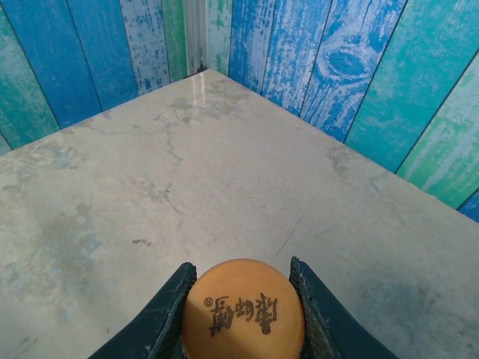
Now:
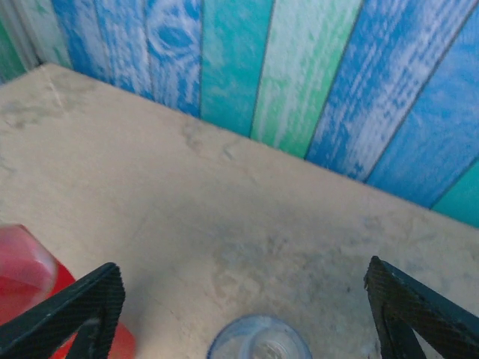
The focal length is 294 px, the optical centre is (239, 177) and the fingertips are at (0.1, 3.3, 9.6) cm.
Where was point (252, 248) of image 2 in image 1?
[401, 293]
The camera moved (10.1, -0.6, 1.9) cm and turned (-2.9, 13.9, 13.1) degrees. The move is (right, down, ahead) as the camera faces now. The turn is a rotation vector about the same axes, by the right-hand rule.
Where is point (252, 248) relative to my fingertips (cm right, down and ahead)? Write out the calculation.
Match in image 1: (401, 293)
Lens distortion: small
Without the rotation = (401, 293) rotated by (2.9, -13.9, -13.1) degrees = (334, 238)
Shift in x = 334 - 252 = 82 px
Pixels from centre = 334 - 239 = 95 px
Depth = (focal length × move right - pixels from centre × move ahead) / shift = (294 × 10.1 - 95 × 1.9) / 82 = (2969.4 - 180.5) / 82 = 2788.9 / 82 = 34.0 cm
Right of the camera = (x - centre x) × depth / focal length = (252 - 239) × 34.0 / 294 = 1.5 cm
Down from the camera = (y - centre y) × depth / focal length = (248 - 177) × 34.0 / 294 = 8.2 cm
Offset = (right, down, depth) - fingertips = (1.5, 8.2, 34.0) - (0.1, 3.3, 9.6) = (1.4, 4.9, 24.4) cm
Between the fingers? no
